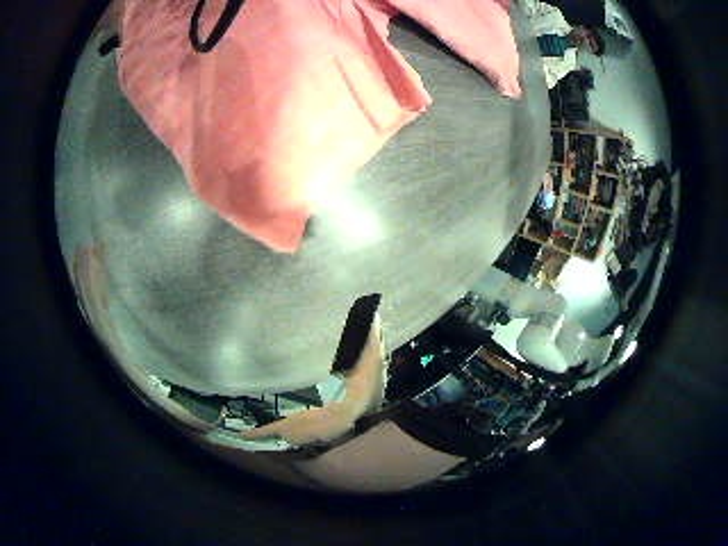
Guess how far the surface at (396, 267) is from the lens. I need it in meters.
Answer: 0.157 m
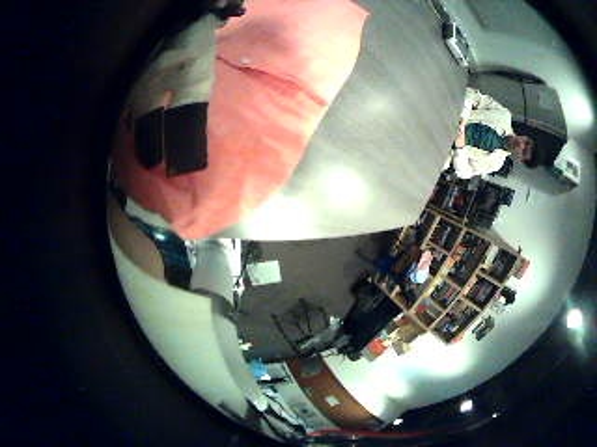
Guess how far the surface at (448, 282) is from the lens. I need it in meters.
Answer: 1.370 m
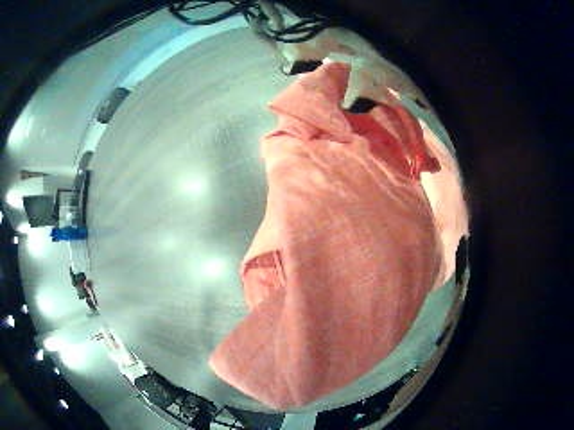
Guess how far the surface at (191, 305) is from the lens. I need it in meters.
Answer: 0.174 m
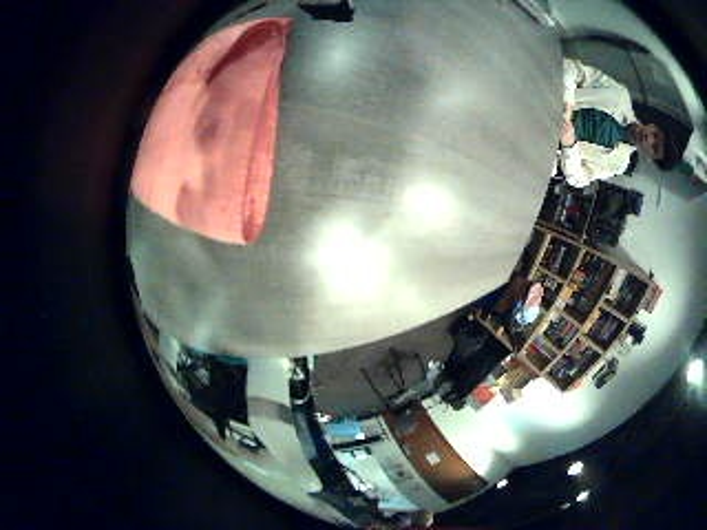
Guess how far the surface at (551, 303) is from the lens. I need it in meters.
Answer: 1.525 m
